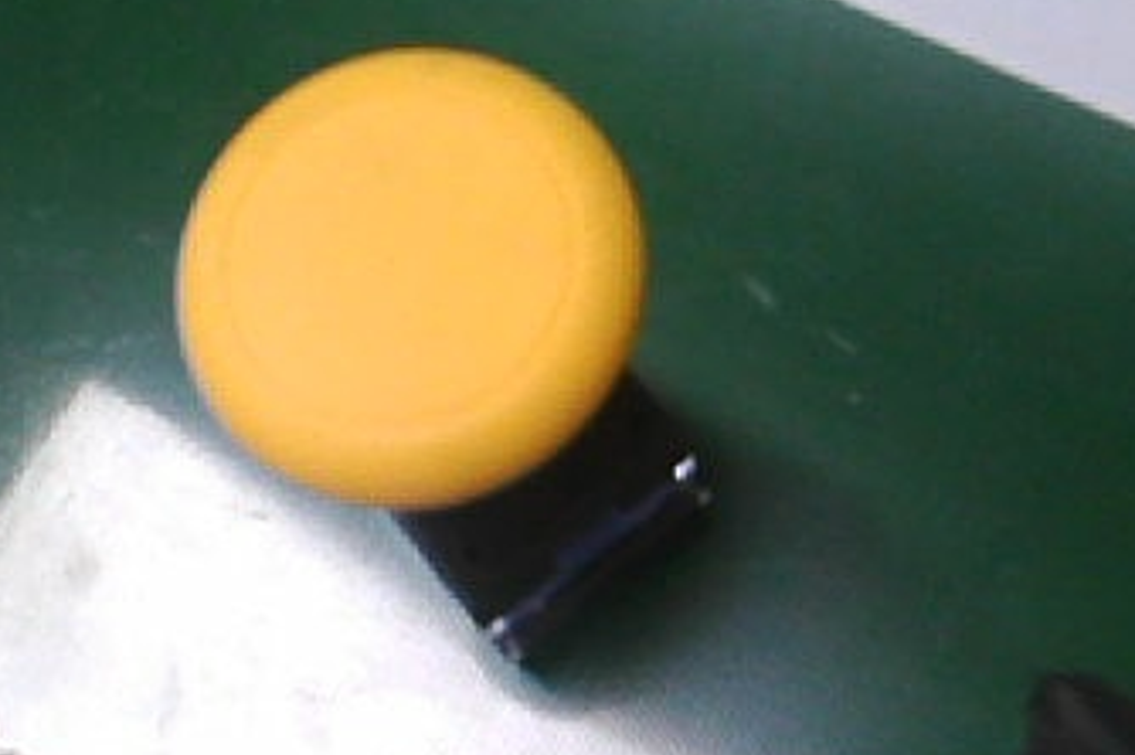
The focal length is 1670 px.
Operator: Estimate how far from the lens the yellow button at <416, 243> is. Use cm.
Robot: approximately 12.7 cm
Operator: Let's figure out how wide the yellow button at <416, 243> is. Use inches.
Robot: approximately 1.4 in
